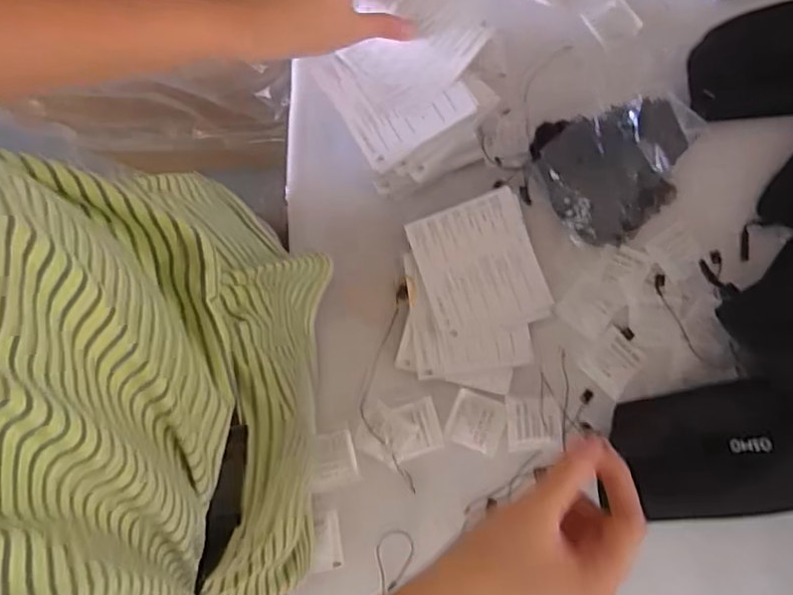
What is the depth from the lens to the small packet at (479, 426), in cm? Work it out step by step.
Opposite edges: (449, 412), (504, 432)
Real size parallel to the image plane ~ 4.4 cm
Size in the image = sqrt((504 - 449)**2 + (432 - 412)**2) = 59 px
Focal length ~ 640 px
Distance = focal length * real size / size in the image = 640 * 4.4 / 59 = 47.7 cm
